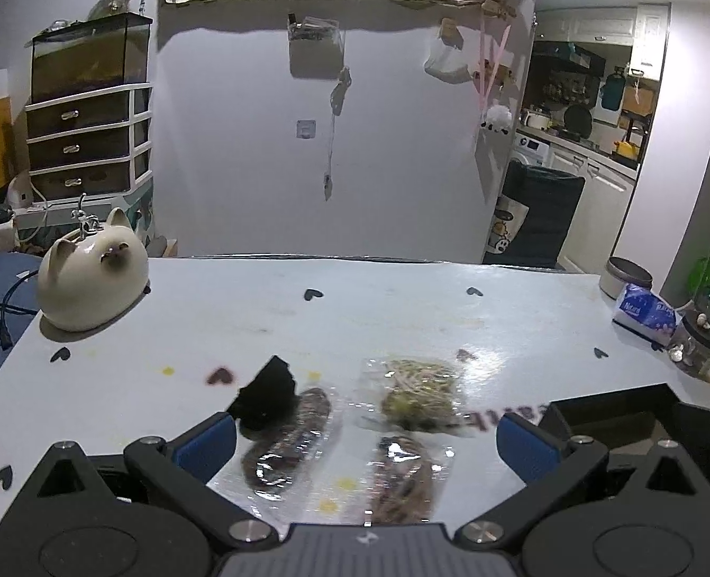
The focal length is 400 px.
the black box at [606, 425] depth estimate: 14.0 inches
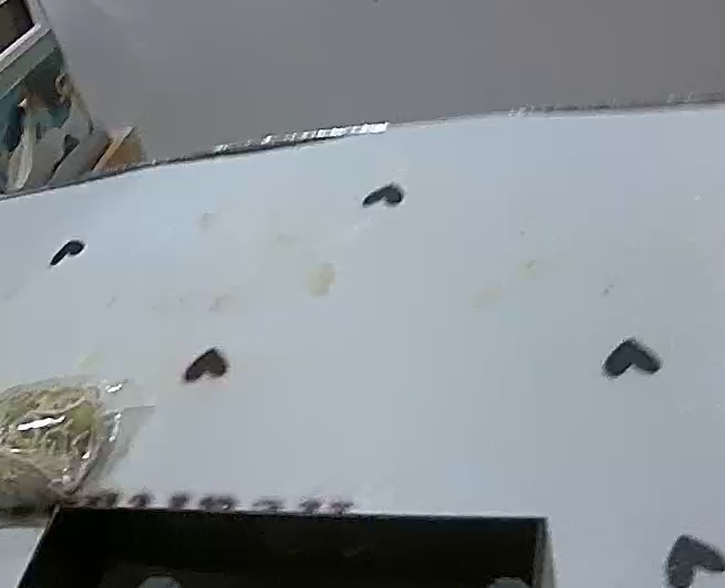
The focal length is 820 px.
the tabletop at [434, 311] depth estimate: 17.6 inches
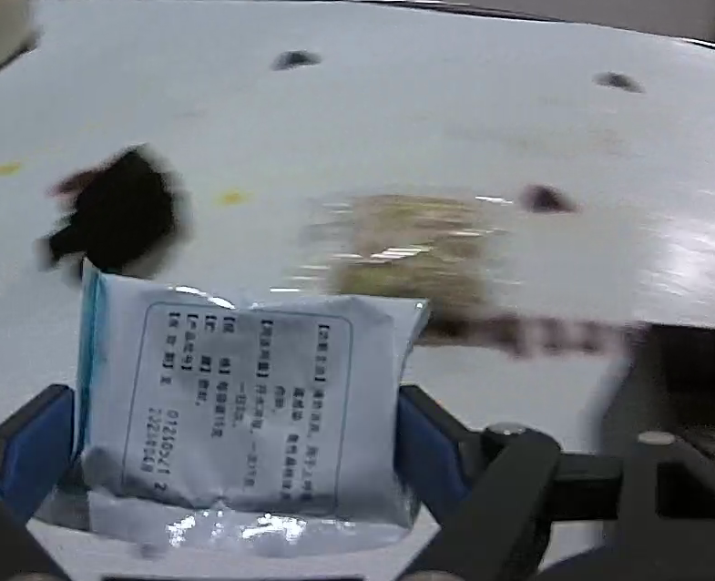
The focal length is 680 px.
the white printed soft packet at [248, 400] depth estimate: 4.9 inches
